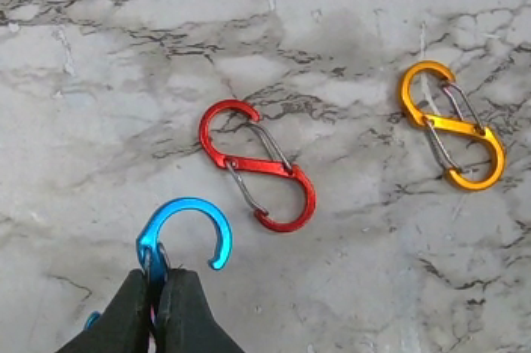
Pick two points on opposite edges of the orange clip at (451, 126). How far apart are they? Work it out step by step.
True size ≈ 5.0 cm
Edge pixels: (412, 68), (491, 184)
Apparent size = √((491 − 412)² + (184 − 68)²) = 140 px
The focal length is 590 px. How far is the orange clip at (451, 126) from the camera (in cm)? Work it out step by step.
Depth = focal length × true size ÷ apparent size = 590 × 5.0 ÷ 140 = 21.1 cm
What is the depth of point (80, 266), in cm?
20.0
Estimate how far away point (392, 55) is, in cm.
21.3
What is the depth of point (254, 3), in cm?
20.8
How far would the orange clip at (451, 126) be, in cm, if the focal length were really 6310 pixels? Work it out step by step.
Depth = focal length × true size ÷ apparent size = 6310 × 5.0 ÷ 140 = 225.4 cm
